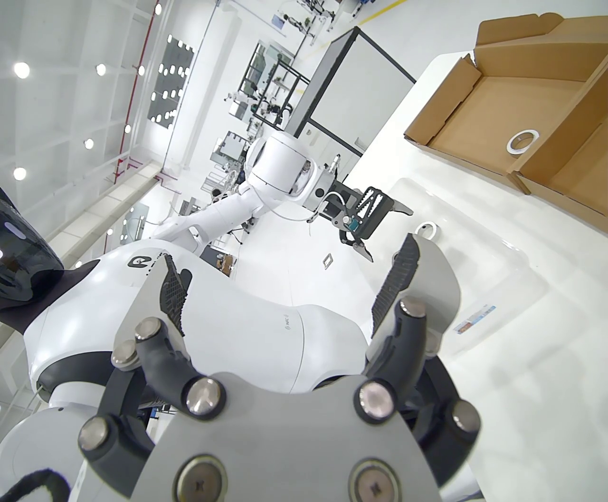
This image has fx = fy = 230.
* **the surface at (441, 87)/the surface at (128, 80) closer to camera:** The surface at (441, 87).
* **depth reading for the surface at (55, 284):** 0.4 meters.
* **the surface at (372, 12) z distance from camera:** 3.2 meters.
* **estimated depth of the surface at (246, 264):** 4.1 meters.
